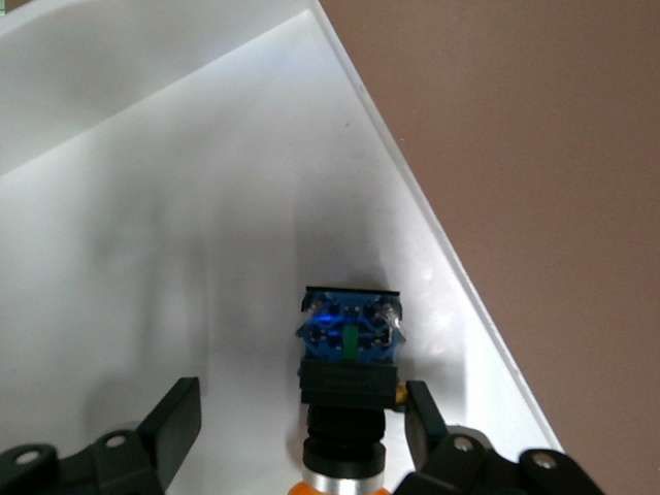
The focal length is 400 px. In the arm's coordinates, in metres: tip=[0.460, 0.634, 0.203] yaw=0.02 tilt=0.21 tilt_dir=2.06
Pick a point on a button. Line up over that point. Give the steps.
Button: pixel (349, 377)
Where the gripper would land: (306, 394)
Gap right in the image ~ 0.018 m
Gap up in the image ~ 0.014 m
Image right, in the arm's axes = (cos(yaw), sin(yaw)) = (cos(0.02), sin(0.02)) = (1.000, 0.020)
Image up, in the arm's axes = (-sin(yaw), cos(yaw)) = (-0.020, 1.000)
Move = gap right * image right + gap up * image up = 0.018 * (1.000, 0.020) + 0.014 * (-0.020, 1.000) = (0.018, 0.014) m
New position = tip + move = (0.460, 0.634) + (0.018, 0.014) = (0.478, 0.648) m
Length of the move = sqrt(0.018**2 + 0.014**2) = 0.023 m
Lined up already (within 0.02 m)? 0.023 >= 0.02, so no
